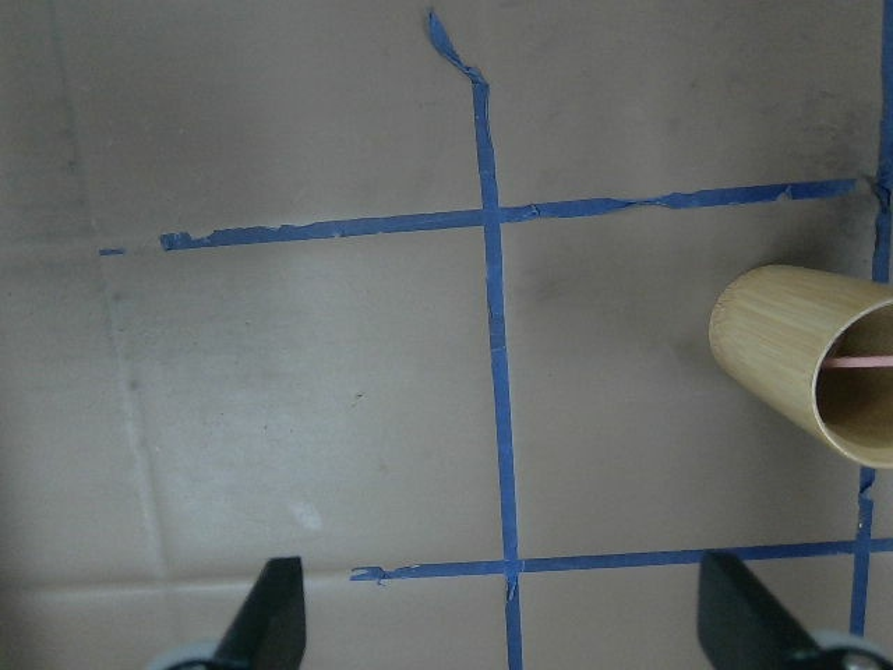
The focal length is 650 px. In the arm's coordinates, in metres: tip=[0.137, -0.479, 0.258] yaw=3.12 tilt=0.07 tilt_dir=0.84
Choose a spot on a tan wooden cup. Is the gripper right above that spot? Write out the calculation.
Tan wooden cup: pixel (783, 317)
Going straight down, the gripper lands at: (486, 366)
Offset right in the image ≈ 0.147 m
Offset up in the image ≈ 0.041 m
Image right, in the arm's axes = (cos(yaw), sin(yaw)) = (cos(3.12), sin(3.12)) = (-1.000, 0.022)
Image up, in the arm's axes = (-sin(yaw), cos(yaw)) = (-0.022, -1.000)
Move = offset right × image right + offset up × image up = 0.147 × (-1.000, 0.022) + 0.041 × (-0.022, -1.000) = (-0.148, -0.038) m
Target = tip + move = (0.137, -0.479) + (-0.148, -0.038) = (-0.011, -0.517) m
Length of the move = √((-0.148)² + (-0.038)²) = 0.153 m
Lined up (within 0.02 m)? 0.153 ≥ 0.02, so no
